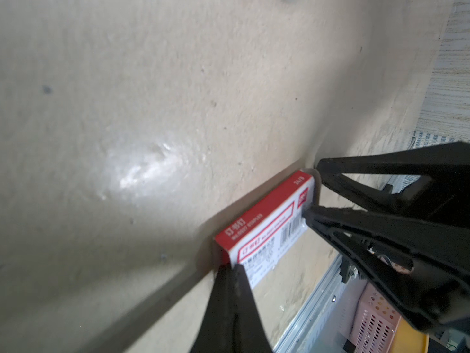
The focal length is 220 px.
(1) Relative to where the hand is now, is the box located at (261, 235) left or right?
Solution: right
(2) Along the gripper's forward direction, how far do the fingertips have left to the box located at (261, 235) in cm?
Solution: 1.3 cm
